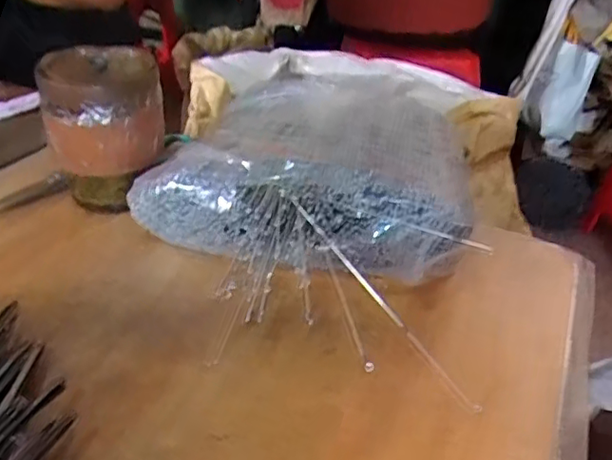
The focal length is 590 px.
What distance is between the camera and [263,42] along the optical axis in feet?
6.257

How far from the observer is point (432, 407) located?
12.27 inches

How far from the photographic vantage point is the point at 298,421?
0.307m

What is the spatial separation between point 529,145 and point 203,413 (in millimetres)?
1817

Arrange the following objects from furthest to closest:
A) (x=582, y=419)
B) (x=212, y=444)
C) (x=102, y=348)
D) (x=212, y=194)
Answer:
(x=582, y=419) → (x=212, y=194) → (x=102, y=348) → (x=212, y=444)

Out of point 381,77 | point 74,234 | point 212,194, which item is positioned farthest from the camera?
point 381,77

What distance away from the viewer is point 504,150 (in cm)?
55.0

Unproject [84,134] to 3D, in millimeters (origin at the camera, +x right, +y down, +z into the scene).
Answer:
(-156, -67, 412)

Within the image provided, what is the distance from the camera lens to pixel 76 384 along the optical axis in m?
0.315

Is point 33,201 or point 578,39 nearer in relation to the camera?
point 33,201

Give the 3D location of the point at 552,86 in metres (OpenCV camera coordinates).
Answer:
(0.819, -0.478, 1.944)

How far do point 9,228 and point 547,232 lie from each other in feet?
4.998

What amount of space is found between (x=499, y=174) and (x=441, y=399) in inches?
11.25

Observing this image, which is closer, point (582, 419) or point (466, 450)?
point (466, 450)

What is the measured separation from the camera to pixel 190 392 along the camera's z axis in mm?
313

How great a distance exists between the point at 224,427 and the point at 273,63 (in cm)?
46.7

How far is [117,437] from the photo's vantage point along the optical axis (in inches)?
11.32

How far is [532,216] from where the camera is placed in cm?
166.2

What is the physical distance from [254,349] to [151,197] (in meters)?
0.129

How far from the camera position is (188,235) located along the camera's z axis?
16.07 inches

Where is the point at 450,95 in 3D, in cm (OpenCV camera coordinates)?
(14.8, -13.8, 59.9)

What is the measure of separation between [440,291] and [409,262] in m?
0.028

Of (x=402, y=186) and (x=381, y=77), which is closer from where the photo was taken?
(x=402, y=186)
